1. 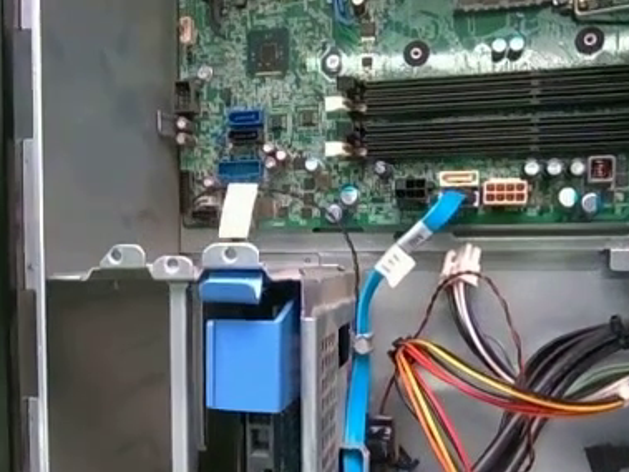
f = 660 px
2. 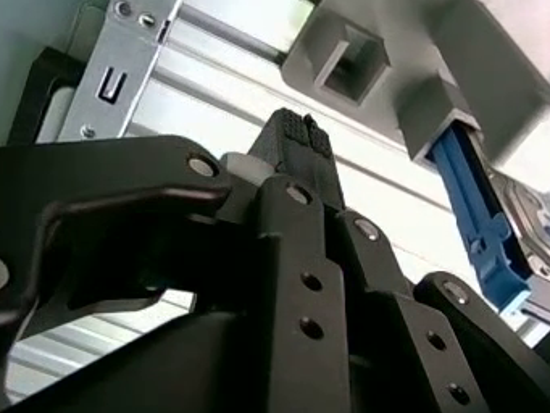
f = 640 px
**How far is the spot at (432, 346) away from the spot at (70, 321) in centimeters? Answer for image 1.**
14.3 centimetres

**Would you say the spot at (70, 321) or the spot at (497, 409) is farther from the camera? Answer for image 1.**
the spot at (497, 409)

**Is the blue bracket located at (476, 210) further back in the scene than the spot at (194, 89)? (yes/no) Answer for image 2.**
no

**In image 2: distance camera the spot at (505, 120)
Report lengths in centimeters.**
23.5 centimetres

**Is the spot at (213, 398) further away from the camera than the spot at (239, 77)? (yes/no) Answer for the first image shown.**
no

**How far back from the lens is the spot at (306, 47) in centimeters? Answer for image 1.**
33.2 centimetres

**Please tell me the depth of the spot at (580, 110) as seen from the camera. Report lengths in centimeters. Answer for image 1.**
30.1 centimetres

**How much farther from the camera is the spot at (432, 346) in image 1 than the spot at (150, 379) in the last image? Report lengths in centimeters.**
19.2 centimetres

